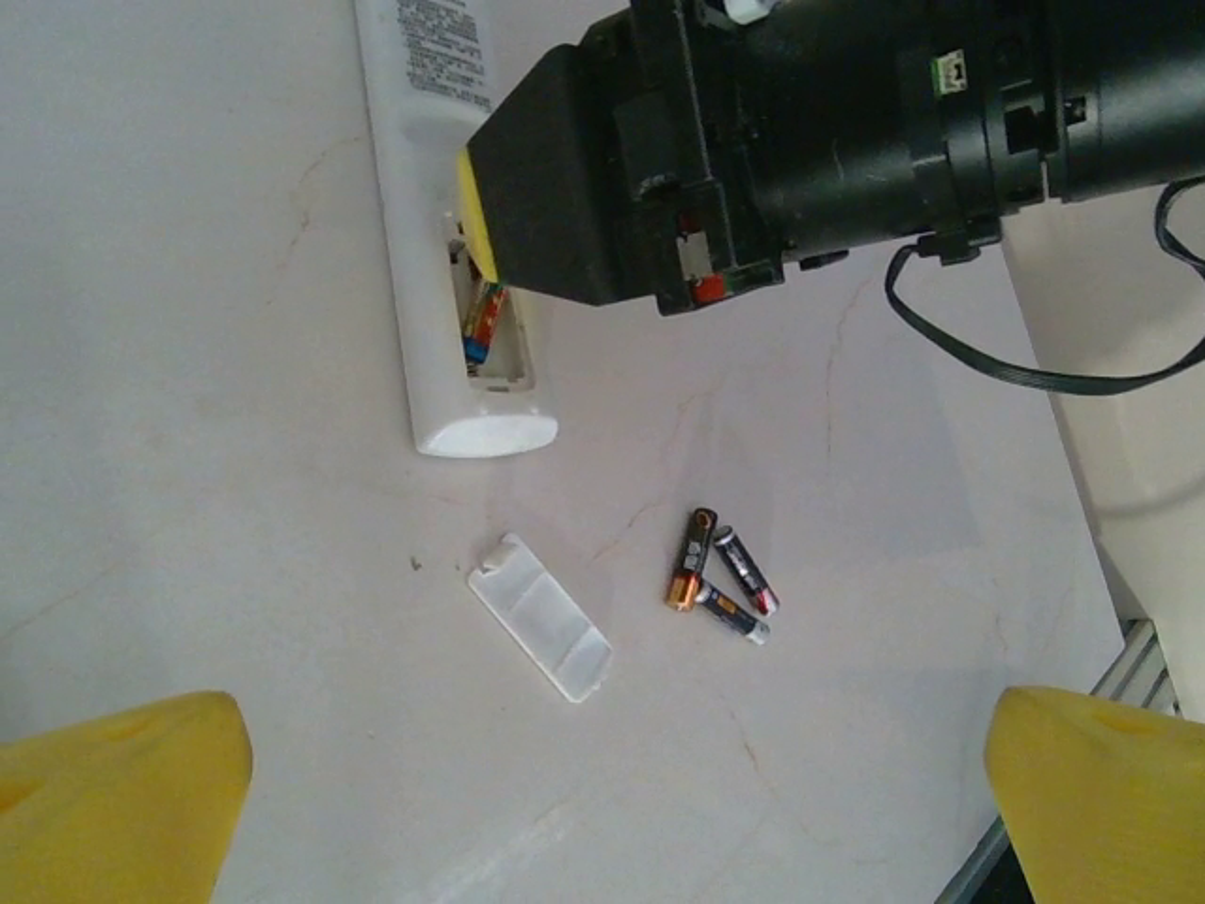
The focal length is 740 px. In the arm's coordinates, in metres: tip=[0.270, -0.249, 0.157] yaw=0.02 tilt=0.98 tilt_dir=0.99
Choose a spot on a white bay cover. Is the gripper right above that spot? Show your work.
White bay cover: pixel (541, 618)
Spot straight below the gripper: (282, 708)
Gap right in the image ~ 0.082 m
Gap up in the image ~ 0.027 m
Image right, in the arm's axes = (cos(yaw), sin(yaw)) = (cos(0.02), sin(0.02)) = (1.000, 0.020)
Image up, in the arm's axes = (-sin(yaw), cos(yaw)) = (-0.020, 1.000)
Move = gap right * image right + gap up * image up = 0.082 * (1.000, 0.020) + 0.027 * (-0.020, 1.000) = (0.081, 0.029) m
Goal = tip + move = (0.270, -0.249) + (0.081, 0.029) = (0.351, -0.220) m
Length of the move = sqrt(0.081**2 + 0.029**2) = 0.086 m
Lined up (within 0.02 m)? 0.086 >= 0.02, so no
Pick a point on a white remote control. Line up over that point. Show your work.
White remote control: pixel (437, 226)
Spot straight below the gripper: (282, 708)
Gap right in the image ~ 0.024 m
Gap up in the image ~ 0.147 m
Image right, in the arm's axes = (cos(yaw), sin(yaw)) = (cos(0.02), sin(0.02)) = (1.000, 0.020)
Image up, in the arm's axes = (-sin(yaw), cos(yaw)) = (-0.020, 1.000)
Move = gap right * image right + gap up * image up = 0.024 * (1.000, 0.020) + 0.147 * (-0.020, 1.000) = (0.021, 0.147) m
Goal = tip + move = (0.270, -0.249) + (0.021, 0.147) = (0.291, -0.102) m
Length of the move = sqrt(0.021**2 + 0.147**2) = 0.148 m
Lined up before moving (within 0.02 m)? 0.148 >= 0.02, so no
